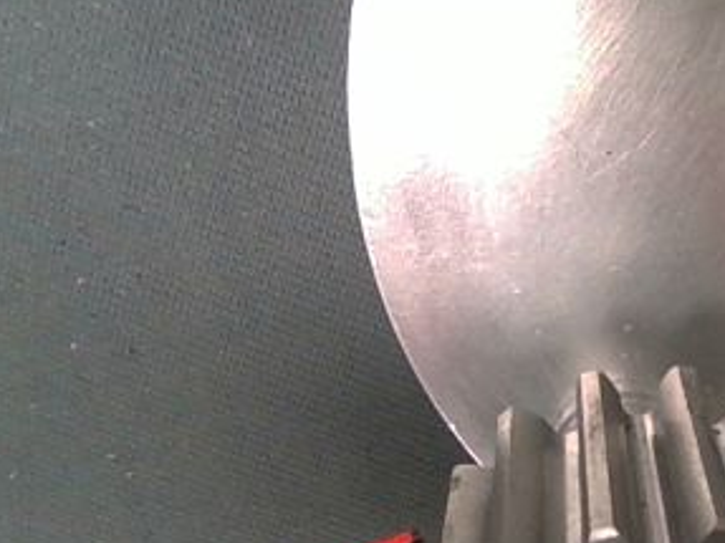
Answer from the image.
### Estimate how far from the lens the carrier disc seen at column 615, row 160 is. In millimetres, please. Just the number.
96

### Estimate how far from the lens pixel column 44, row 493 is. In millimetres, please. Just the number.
131

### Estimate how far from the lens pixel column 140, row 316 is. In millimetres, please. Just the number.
119

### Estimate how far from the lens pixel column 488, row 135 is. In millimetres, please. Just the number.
97

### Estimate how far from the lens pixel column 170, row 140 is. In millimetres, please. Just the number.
110

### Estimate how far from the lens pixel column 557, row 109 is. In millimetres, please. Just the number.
95

